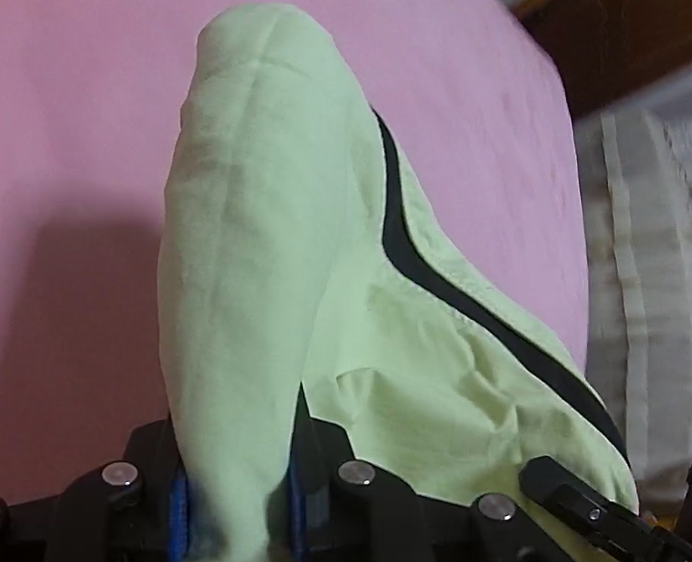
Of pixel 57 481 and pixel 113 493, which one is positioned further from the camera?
pixel 57 481

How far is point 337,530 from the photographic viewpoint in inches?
3.13

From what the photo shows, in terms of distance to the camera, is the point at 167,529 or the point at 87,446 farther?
the point at 87,446

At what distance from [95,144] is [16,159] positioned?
0.236 ft

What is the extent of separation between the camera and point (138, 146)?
366 mm

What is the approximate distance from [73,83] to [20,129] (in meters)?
0.071

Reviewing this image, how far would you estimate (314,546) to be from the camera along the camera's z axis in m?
0.075

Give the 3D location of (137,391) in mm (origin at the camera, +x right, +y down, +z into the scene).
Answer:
(-155, 86, 320)

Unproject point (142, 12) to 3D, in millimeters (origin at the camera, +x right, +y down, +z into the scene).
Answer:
(-204, -289, 400)

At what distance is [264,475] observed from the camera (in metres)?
0.093

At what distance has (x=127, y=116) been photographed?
14.30 inches

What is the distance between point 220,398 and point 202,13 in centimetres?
51.2

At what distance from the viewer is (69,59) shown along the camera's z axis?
33.1 cm

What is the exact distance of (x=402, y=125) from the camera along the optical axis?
654 mm

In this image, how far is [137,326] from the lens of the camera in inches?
13.05

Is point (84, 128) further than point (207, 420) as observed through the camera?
Yes
